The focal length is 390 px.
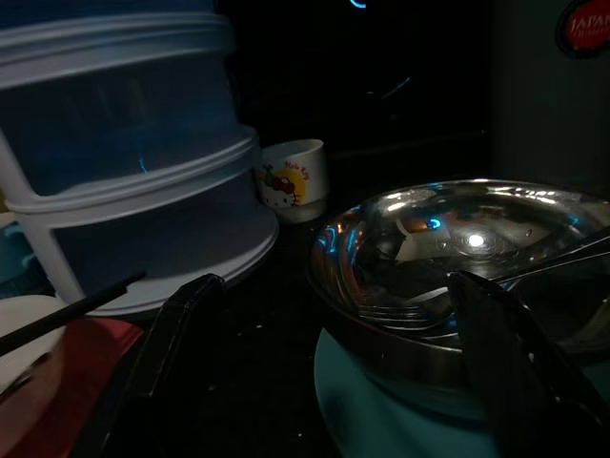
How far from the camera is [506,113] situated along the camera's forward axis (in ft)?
1.189

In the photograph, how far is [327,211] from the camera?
1.500ft

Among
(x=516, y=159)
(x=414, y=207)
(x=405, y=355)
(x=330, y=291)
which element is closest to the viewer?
(x=405, y=355)

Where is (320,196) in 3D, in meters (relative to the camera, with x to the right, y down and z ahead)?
(0.015, -0.033, 0.443)

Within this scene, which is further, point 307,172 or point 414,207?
point 307,172

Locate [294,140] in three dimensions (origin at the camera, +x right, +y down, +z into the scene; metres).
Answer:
(-0.015, -0.101, 0.465)

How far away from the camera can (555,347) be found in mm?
71

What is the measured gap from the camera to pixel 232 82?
0.423 meters

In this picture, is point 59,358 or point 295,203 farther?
point 295,203

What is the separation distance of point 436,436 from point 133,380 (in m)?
0.163

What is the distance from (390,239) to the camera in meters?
0.240

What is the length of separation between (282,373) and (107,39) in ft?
0.793

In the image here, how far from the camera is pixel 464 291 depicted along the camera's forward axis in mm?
97

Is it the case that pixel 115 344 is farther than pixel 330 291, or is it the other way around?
pixel 115 344

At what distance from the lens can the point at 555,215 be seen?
8.71 inches

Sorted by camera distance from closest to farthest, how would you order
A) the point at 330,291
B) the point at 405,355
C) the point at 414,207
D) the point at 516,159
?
the point at 405,355 < the point at 330,291 < the point at 414,207 < the point at 516,159

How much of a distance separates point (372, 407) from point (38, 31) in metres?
0.295

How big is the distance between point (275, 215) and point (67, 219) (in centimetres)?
21.1

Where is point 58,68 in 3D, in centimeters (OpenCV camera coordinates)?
(-15.9, -10.0, 24.7)

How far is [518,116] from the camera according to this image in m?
0.354

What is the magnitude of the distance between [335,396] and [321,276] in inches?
2.50

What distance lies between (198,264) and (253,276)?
0.051m

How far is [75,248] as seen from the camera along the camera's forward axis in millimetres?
312
